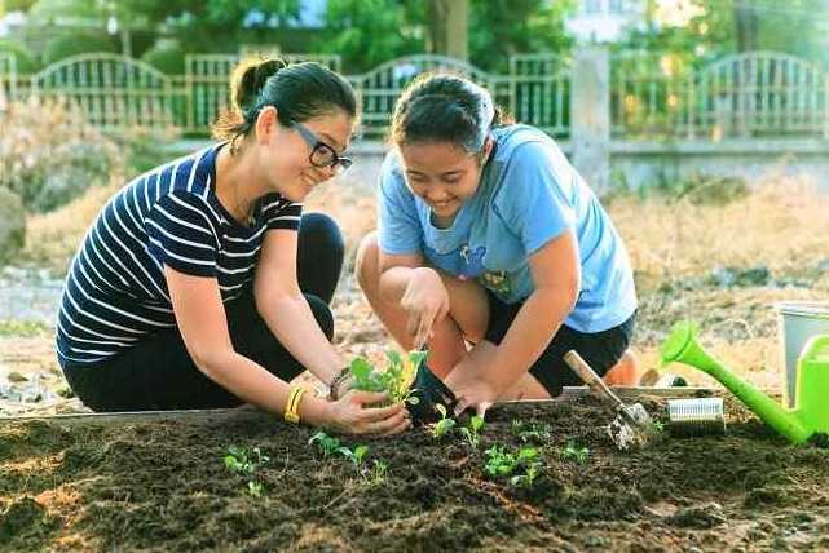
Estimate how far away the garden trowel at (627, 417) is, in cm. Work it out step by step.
Edge pixels: (572, 350), (631, 448)
Physical size ≈ 27.8 cm
Size in pixels = √((631 - 572)² + (448 - 350)²) = 114 px
Focal length ≈ 1170 px
Distance from the camera = focal length × physical size / size in pixels = 1170 × 27.8 / 114 = 285.3 cm
